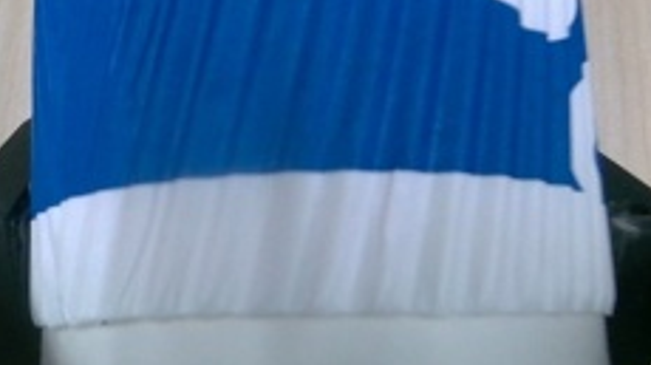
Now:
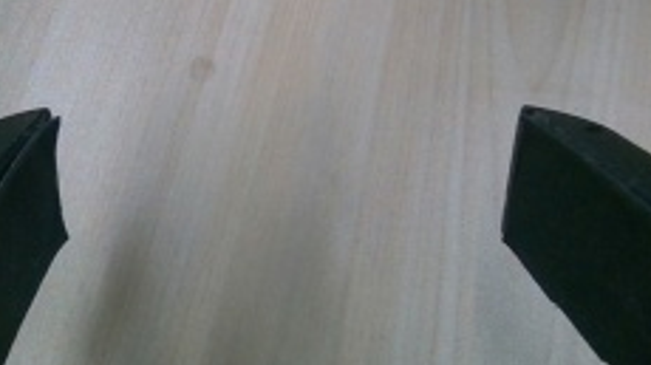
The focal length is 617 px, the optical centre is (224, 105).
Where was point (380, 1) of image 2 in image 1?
hidden
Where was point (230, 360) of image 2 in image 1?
out of view
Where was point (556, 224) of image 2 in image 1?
on the gripper
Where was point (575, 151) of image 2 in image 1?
on the gripper
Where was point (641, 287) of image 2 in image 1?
on the gripper
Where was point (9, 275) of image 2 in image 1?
on the gripper
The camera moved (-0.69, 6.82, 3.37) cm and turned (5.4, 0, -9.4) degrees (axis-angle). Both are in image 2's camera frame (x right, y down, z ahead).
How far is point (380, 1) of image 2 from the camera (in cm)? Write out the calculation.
In image 1: hidden, so can't triangulate
Depth: about 15.8 cm
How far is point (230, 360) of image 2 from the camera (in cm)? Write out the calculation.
In image 1: out of view, so can't triangulate
Depth: about 12.7 cm
